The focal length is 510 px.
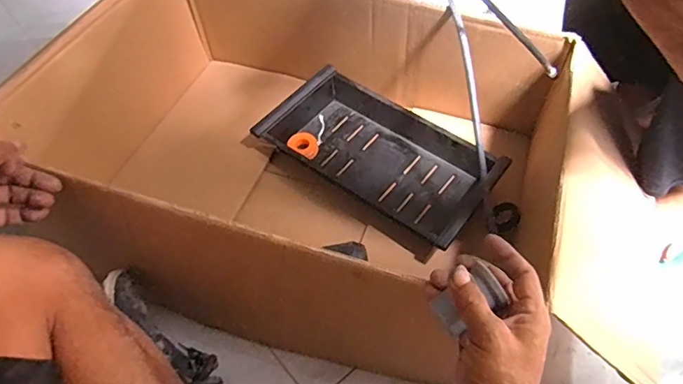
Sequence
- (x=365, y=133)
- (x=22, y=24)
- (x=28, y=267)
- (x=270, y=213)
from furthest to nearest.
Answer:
(x=22, y=24) > (x=365, y=133) > (x=270, y=213) > (x=28, y=267)

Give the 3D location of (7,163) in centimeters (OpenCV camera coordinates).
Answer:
(-33.8, -3.0, 55.5)

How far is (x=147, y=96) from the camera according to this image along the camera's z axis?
92.1cm

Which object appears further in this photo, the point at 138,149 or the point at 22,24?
the point at 22,24

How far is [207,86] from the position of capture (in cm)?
101.3

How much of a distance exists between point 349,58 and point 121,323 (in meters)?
0.594

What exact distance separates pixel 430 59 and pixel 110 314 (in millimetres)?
603

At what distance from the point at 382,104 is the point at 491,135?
20.3 centimetres

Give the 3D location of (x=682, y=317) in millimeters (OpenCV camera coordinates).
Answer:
(496, 183, 691)

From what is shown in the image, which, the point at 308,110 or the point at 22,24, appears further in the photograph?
the point at 22,24

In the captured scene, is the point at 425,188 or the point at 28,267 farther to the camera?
the point at 425,188

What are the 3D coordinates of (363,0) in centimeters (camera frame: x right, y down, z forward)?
(3.7, -31.2, 81.7)

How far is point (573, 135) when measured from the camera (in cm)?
60.8

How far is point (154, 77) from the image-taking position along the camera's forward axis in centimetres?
92.6

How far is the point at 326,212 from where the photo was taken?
2.738 feet

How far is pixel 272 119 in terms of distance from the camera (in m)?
0.883

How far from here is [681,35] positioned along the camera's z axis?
15.23 inches

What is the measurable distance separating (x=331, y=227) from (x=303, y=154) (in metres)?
0.153

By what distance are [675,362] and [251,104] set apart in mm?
826

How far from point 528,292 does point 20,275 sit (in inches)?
17.96

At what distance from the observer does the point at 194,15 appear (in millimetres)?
977

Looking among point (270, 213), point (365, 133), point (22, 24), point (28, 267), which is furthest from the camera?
point (22, 24)

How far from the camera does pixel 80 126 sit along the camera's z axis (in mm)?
786
